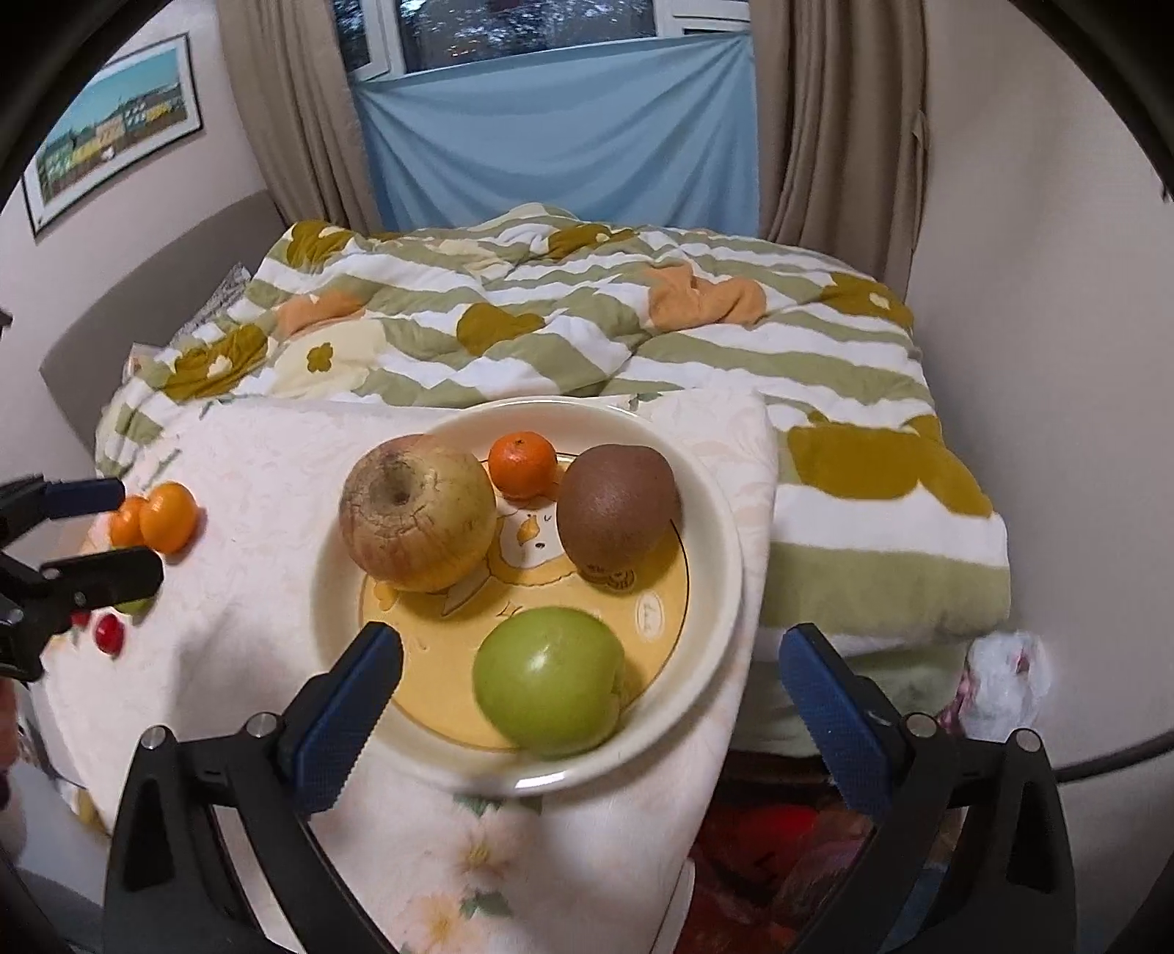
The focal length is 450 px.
After turning the printed photo 360 degrees, which side of the large blotchy red-yellow apple at [417, 514] is the brown fuzzy kiwi at [618, 508] on, right or left?
1: left 2: right
2
If the photo were rotated 90 degrees clockwise, which would be further right: the large blotchy red-yellow apple at [417, 514] or the round green apple at [549, 683]?
1: the round green apple 2: the large blotchy red-yellow apple
2
Reading the objects left to right like words in a sentence, does the large blotchy red-yellow apple at [417, 514] come before or after the brown fuzzy kiwi at [618, 508]?
1: before 2: after
1
To focus on the small orange mandarin at [523, 464] instead of the round green apple at [549, 683], should a photographer set the lens farther or nearer?
1: farther 2: nearer
1
